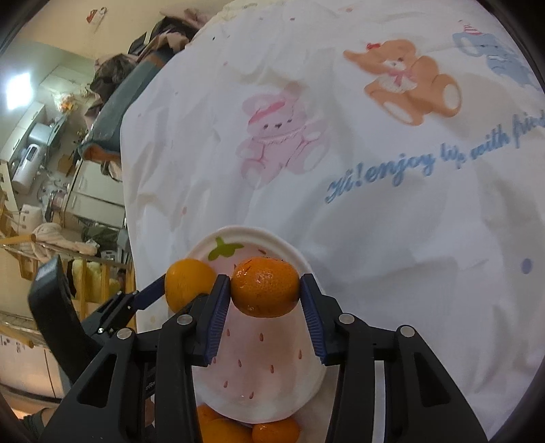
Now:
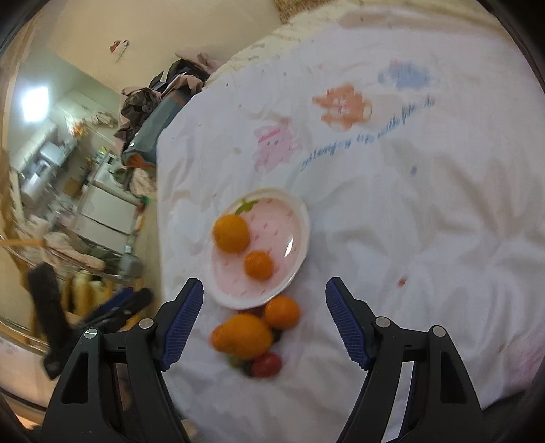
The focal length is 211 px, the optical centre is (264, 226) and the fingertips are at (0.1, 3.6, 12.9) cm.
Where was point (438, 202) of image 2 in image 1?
out of view
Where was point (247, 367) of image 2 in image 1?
out of view
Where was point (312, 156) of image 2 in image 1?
[354, 178]
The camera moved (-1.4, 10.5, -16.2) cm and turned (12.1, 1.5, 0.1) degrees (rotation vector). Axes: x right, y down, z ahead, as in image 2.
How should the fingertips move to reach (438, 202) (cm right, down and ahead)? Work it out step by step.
Same point in image 1: out of view, so can't triangulate
Depth ≈ 17.7 cm
Right of the camera ≈ 19.7 cm
Down from the camera ≈ -2.7 cm
From the fingertips = (right, down, depth) − fingertips = (19.7, -2.7, 17.7) − (0.1, 3.6, 12.9) = (19.6, -6.3, 4.8) cm
Would closing now pinch that exact spot? no
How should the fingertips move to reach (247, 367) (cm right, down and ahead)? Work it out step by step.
Same point in image 1: out of view, so can't triangulate
Depth ≈ 23.1 cm
Right of the camera ≈ -2.3 cm
Down from the camera ≈ 18.5 cm
From the fingertips = (right, down, depth) − fingertips = (-2.3, 18.5, 23.1) − (0.1, 3.6, 12.9) = (-2.4, 14.9, 10.2) cm
Would closing now pinch that exact spot? no
